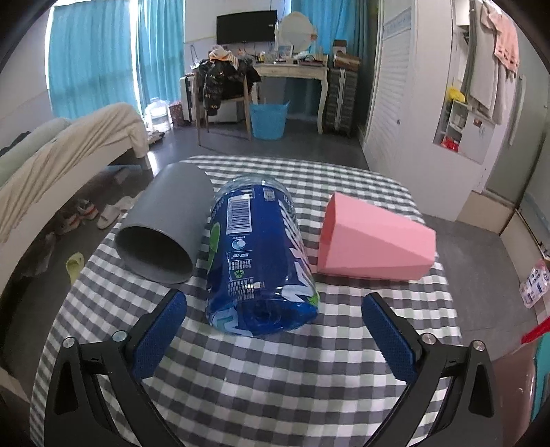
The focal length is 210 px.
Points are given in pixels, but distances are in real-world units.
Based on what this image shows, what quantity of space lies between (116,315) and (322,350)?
0.177m

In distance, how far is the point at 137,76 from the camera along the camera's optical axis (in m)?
2.151

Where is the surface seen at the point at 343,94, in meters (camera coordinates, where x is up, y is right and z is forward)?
(1.293, 0.661, 1.642)

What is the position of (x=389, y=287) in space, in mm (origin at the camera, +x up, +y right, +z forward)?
(-52, 103, 165)

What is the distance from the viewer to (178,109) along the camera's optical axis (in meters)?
2.162

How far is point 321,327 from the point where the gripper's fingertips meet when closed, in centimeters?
5.3

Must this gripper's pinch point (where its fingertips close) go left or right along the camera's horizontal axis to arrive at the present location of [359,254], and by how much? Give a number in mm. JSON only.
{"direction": "right", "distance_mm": 60}

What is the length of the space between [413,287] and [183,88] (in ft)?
9.116

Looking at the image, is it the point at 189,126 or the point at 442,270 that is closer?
the point at 442,270

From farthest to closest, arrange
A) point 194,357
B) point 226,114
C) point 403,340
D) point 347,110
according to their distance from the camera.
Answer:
point 226,114
point 347,110
point 194,357
point 403,340

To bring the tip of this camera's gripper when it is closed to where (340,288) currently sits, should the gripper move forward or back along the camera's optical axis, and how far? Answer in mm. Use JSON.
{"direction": "forward", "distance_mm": 39}

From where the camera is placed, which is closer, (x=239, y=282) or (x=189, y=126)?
(x=239, y=282)

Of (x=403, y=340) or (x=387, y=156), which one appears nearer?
(x=403, y=340)

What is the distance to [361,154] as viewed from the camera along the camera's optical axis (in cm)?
165.5

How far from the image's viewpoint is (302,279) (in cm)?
11.0

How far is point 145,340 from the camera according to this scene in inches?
2.45

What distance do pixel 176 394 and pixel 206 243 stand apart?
143 millimetres

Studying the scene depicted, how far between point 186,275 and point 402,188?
321mm

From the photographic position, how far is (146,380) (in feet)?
0.346

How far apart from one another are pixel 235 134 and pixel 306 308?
2.069 meters

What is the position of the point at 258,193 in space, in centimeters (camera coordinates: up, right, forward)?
(2.6, -1.1, 14.9)

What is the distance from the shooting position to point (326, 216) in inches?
7.09

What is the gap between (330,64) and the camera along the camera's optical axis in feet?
5.207

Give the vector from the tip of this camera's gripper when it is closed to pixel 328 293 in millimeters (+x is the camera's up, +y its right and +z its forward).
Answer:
(-15, 43, 36)

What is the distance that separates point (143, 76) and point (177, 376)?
3880mm

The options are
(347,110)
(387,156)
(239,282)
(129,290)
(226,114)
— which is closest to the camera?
(239,282)

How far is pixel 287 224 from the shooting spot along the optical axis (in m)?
0.137
